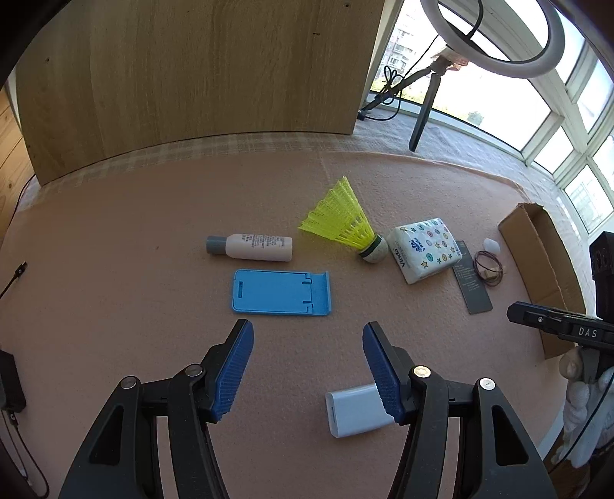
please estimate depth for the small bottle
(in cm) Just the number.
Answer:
18.4
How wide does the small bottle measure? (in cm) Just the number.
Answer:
2.0
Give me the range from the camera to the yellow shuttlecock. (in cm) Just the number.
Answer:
18.8
